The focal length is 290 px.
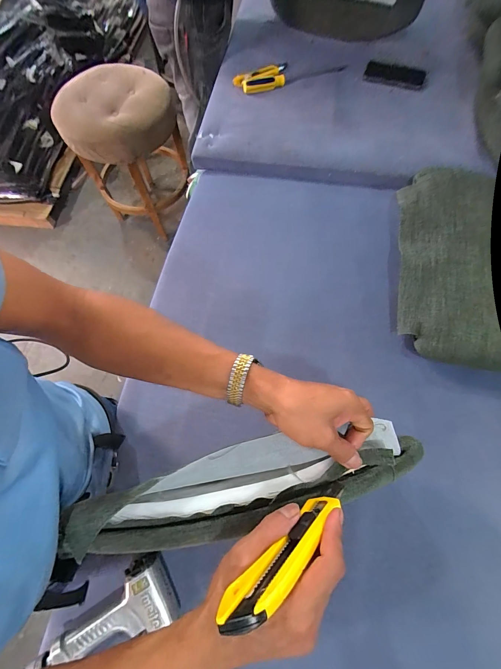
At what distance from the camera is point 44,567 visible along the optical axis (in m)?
0.275

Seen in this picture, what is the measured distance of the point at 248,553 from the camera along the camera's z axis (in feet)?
0.778

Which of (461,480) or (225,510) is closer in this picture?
(225,510)

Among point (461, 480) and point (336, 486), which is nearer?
point (336, 486)

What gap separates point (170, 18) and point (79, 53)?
1.776 meters

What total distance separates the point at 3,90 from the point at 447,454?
2.232 metres

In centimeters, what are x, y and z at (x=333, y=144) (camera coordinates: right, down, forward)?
(19.6, -45.0, 69.2)

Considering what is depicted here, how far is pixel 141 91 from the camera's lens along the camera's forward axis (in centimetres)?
114.4

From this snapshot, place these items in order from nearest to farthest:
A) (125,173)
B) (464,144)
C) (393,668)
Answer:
(393,668) < (464,144) < (125,173)

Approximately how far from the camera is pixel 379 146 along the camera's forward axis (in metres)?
0.684

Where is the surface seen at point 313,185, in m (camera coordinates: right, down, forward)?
(0.153, -0.359, 0.701)

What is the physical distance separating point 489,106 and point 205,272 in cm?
73.8

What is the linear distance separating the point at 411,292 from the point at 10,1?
234.9 cm

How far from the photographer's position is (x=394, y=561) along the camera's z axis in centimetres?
44.2

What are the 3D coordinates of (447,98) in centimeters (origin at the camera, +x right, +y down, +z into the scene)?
(48.2, -57.6, 71.2)

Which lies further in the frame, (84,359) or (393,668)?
(393,668)

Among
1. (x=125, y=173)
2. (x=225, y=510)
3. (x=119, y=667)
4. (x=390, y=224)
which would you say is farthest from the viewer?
(x=125, y=173)

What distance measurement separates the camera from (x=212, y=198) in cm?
73.0

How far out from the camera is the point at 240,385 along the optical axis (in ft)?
0.945

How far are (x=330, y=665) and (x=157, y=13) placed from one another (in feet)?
4.611

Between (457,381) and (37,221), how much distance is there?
2047 millimetres

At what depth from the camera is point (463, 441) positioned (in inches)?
19.50

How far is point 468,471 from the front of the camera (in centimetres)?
47.9
